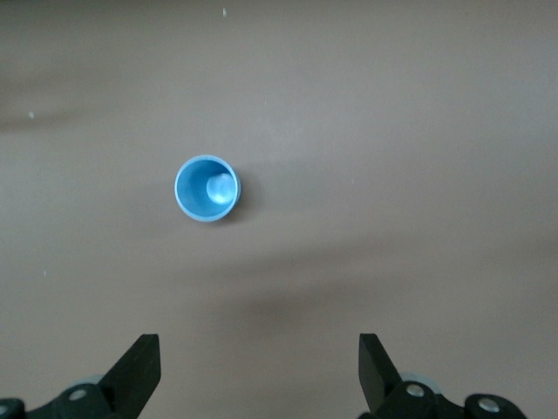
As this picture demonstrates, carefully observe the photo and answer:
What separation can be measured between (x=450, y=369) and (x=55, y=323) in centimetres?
65.6

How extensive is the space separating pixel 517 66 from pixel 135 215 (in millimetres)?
622

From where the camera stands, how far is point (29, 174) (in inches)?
20.69

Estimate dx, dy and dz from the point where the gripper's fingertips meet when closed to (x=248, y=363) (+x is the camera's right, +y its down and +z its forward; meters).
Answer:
(-0.044, 0.186, 0.392)

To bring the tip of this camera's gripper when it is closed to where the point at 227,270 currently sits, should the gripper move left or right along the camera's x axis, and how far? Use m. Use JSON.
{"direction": "left", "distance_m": 0.077}

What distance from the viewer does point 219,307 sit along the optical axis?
54.6cm

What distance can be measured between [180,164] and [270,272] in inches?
8.67

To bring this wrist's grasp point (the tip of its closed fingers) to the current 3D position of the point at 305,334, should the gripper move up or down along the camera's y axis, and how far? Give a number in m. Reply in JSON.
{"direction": "down", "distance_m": 0.135}

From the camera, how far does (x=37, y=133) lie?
51.8cm

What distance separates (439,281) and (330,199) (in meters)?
0.220

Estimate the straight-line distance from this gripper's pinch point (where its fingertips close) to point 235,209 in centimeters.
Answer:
37.5

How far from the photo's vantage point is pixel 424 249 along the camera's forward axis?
53.1 centimetres

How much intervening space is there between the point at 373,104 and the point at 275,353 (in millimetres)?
425

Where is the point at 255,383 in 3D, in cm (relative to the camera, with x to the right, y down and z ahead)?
(-4.3, 28.4, 56.0)

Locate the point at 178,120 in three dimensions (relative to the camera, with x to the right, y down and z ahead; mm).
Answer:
(-158, -142, 514)

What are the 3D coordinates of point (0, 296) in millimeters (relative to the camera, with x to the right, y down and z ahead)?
(-460, 136, 548)

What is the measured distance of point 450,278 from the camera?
0.536 metres

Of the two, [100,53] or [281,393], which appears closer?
[100,53]

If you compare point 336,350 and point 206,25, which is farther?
point 336,350

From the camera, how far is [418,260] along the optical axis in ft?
1.748

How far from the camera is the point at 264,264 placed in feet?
1.761

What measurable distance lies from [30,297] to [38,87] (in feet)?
1.093

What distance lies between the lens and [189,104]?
1.677ft

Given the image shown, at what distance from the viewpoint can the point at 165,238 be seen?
53.5 cm
